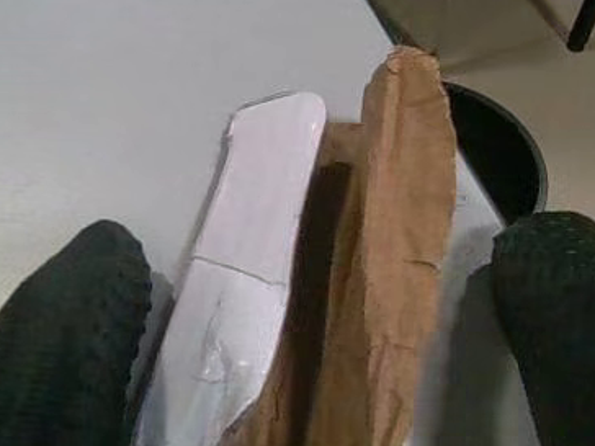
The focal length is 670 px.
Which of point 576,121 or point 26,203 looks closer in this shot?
point 26,203

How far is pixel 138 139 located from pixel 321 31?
45mm

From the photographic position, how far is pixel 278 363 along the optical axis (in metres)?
0.088

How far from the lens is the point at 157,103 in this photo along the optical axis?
5.18 inches

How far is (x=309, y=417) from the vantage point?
3.25 inches

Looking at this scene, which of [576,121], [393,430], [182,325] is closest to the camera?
[393,430]

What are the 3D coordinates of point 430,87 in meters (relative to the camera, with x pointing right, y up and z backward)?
(0.020, 0.020, -0.099)

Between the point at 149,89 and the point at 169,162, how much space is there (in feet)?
0.068

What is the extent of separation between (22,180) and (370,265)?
0.238 ft

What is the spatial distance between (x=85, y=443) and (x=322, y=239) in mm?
47

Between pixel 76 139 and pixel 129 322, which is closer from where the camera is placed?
pixel 129 322

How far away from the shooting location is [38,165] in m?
0.122

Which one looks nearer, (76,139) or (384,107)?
(384,107)

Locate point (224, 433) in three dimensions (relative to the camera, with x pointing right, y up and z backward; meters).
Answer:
(-0.009, -0.026, -0.081)

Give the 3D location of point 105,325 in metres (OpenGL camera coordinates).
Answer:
(-0.023, -0.012, -0.080)

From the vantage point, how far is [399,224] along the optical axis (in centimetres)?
8.6

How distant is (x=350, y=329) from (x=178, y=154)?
5.9 cm

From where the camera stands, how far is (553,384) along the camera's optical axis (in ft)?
0.264

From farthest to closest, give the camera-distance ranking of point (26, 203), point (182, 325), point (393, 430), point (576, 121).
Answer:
1. point (576, 121)
2. point (26, 203)
3. point (182, 325)
4. point (393, 430)

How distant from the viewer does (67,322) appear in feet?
0.246

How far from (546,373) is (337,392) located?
26 millimetres

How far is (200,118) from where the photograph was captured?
0.129m

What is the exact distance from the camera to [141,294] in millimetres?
91
